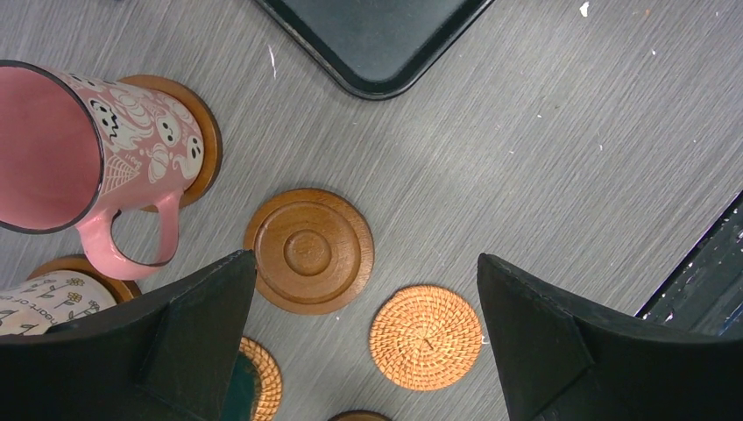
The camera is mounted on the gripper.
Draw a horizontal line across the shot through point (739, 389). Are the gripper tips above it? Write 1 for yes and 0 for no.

1.

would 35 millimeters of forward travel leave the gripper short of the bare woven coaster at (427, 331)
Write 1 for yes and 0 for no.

1

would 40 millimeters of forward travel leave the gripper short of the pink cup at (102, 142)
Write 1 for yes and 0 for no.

1

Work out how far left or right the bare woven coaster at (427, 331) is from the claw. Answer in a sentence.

The lateral shift required before the jaws line up with the bare woven coaster at (427, 331) is 5 centimeters right.

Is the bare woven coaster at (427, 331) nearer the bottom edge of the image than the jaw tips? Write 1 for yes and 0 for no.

1.

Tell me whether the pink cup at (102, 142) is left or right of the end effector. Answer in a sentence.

To grasp the pink cup at (102, 142), the jaws have to slide left.

